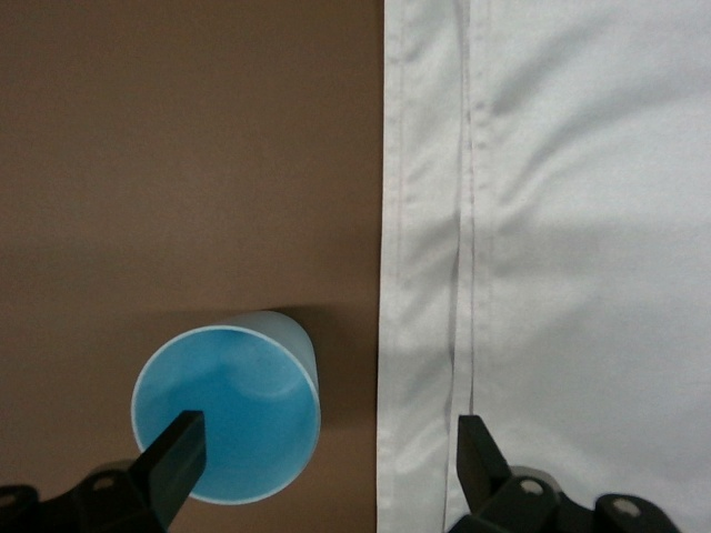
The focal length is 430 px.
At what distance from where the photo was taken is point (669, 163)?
0.244 m

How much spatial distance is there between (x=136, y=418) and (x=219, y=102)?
0.168 meters

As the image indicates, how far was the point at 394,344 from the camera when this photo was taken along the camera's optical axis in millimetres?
254

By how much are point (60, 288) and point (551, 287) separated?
0.940 ft

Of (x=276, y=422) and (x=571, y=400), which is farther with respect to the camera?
(x=571, y=400)

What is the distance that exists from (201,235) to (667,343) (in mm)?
282

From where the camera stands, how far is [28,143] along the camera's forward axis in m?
0.241

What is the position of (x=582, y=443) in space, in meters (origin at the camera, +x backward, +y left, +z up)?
(-0.260, -0.136, -0.105)

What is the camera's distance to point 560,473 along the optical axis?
262 millimetres

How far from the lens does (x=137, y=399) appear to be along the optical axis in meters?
0.176

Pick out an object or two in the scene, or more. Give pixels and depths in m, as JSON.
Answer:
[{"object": "blue cup", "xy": [227, 405], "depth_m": 0.240}]

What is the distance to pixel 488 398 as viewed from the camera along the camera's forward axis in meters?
0.256

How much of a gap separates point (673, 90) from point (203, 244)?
28.0 centimetres

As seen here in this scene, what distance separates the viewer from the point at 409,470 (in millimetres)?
261

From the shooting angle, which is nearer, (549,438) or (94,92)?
(94,92)

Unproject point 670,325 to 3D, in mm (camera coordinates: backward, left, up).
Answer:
(-254, -185, -32)

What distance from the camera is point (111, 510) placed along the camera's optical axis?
0.094 m
